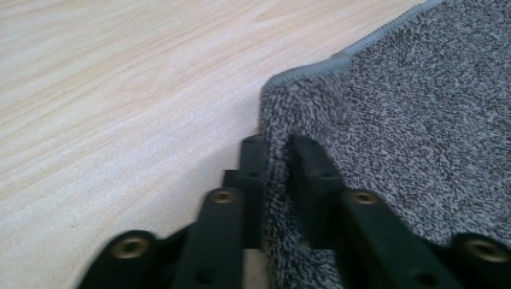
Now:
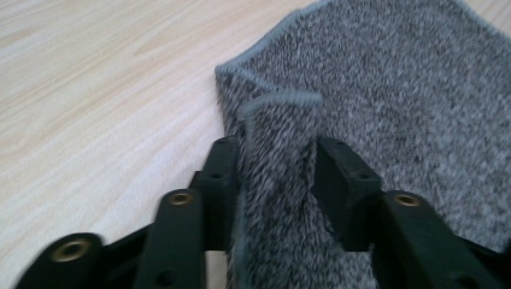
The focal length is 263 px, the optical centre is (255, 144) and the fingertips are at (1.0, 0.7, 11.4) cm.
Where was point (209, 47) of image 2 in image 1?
[327, 25]
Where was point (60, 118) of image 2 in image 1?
[187, 72]
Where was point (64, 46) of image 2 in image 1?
[187, 2]
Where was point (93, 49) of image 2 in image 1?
[215, 9]
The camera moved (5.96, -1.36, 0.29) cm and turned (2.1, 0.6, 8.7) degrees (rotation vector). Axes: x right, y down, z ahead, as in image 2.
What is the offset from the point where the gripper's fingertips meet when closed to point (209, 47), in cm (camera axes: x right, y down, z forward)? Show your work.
Same point in image 1: (327, 25)
Lens distortion: small
Without the rotation = (327, 25) rotated by (-2.1, -0.6, -8.7) degrees = (305, 28)
Shift in x = 305 − 209 = 96 px
Pixels from centre = 305 − 255 = 50 px
Depth = (focal length × move right − pixels from centre × move ahead) / shift = (263 × 5.96 − 50 × 0.29) / 96 = (1567.48 − 14.5) / 96 = 1552.98 / 96 = 16.2 cm
Right of the camera = (x − centre x) × depth / focal length = (209 − 255) × 16.2 / 263 = -2.8 cm
Down from the camera = (y − centre y) × depth / focal length = (47 − 144) × 16.2 / 263 = -6.0 cm
Offset = (right, down, depth) − fingertips = (-2.8, -6.0, 16.2) − (1.0, 0.7, 11.4) = (-3.8, -6.7, 4.8) cm
Between the fingers? no
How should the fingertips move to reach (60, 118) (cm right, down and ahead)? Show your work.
Same point in image 1: (187, 72)
Lens distortion: small
Without the rotation = (187, 72) rotated by (-2.1, -0.6, -8.7) degrees = (175, 93)
Shift in x = 175 − 60 = 115 px
Pixels from centre = 175 − 255 = -80 px
Depth = (focal length × move right − pixels from centre × move ahead) / shift = (263 × 5.96 − (-80) × 0.29) / 115 = (1567.48 − (-23.2)) / 115 = 1590.68 / 115 = 13.8 cm
Right of the camera ≈ -10.4 cm
Down from the camera ≈ -1.4 cm
Offset = (right, down, depth) − fingertips = (-10.4, -1.4, 13.8) − (1.0, 0.7, 11.4) = (-11.4, -2.1, 2.4) cm
Between the fingers? no
